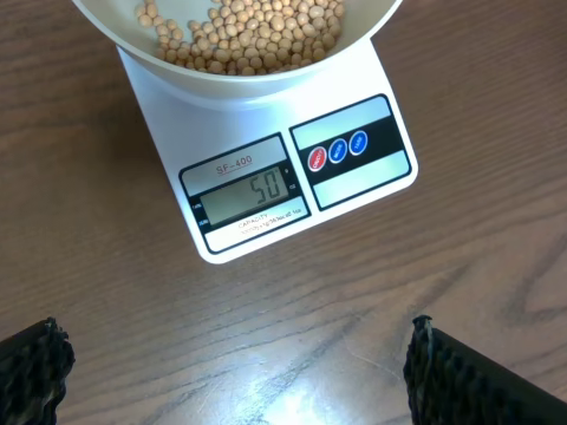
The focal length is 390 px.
(1) the display, width
(Unit: centimetres) Roughly is fine.
Solution: 2
(2) I'd like the real length of the display, please. (Unit: centimetres) Roughly is fine.
Solution: 5
(3) Find the distance between the white scale and the camera. (Unit: centimetres) Roughly is fine.
Solution: 24
